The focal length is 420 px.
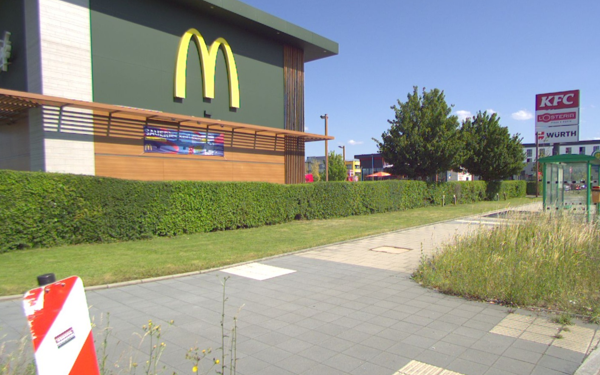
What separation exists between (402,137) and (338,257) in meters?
15.8

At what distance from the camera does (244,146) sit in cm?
2096

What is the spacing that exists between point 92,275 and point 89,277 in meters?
0.07

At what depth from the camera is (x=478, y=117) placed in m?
31.3

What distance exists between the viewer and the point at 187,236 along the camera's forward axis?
37.3 ft

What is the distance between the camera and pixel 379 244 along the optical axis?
33.1 feet

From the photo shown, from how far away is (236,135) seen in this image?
20.6 m

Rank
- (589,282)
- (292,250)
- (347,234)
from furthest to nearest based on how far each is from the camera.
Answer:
(347,234)
(292,250)
(589,282)

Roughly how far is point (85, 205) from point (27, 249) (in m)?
1.43

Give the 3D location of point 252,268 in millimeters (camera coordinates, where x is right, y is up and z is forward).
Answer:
(-858, -1407, 7589)

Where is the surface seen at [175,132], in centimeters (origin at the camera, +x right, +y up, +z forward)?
(-526, 222, 1820)

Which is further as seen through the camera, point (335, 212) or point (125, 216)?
point (335, 212)

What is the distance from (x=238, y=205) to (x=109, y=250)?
450cm

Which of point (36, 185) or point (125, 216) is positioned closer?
point (36, 185)

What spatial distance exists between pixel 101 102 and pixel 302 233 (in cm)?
937

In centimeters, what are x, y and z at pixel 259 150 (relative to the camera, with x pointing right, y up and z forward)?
(-204, 183, 2174)

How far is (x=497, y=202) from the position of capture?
26.0 metres

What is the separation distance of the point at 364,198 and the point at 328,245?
27.0 ft

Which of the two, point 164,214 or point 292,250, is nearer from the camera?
point 292,250

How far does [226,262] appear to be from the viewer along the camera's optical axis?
7900 millimetres

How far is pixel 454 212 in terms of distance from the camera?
1870cm

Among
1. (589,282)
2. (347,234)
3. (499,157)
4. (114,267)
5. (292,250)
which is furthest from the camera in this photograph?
(499,157)

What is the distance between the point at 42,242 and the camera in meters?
9.53
